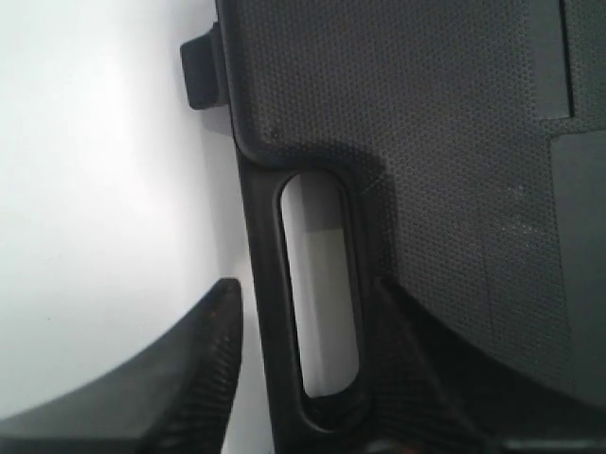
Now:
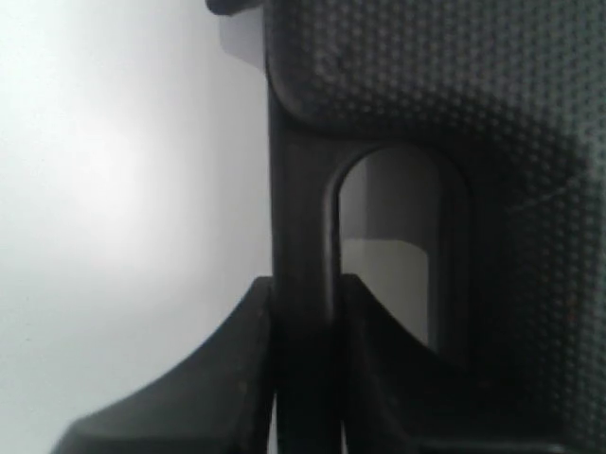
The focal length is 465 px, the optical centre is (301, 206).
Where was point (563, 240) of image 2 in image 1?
moved
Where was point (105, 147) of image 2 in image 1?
out of view
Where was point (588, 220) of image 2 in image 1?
moved
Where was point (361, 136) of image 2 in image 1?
moved
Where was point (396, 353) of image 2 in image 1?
on the gripper
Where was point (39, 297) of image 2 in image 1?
out of view
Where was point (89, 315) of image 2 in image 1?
out of view
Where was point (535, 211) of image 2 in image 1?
moved
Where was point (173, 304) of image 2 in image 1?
out of view
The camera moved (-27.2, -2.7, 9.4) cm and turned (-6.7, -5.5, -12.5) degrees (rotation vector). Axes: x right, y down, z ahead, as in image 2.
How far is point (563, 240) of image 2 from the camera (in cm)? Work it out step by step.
Same point in image 1: it moved, so can't triangulate
Depth ~ 7.1 cm
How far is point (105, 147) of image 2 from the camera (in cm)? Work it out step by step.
Same point in image 1: out of view, so can't triangulate
Depth ~ 12.9 cm
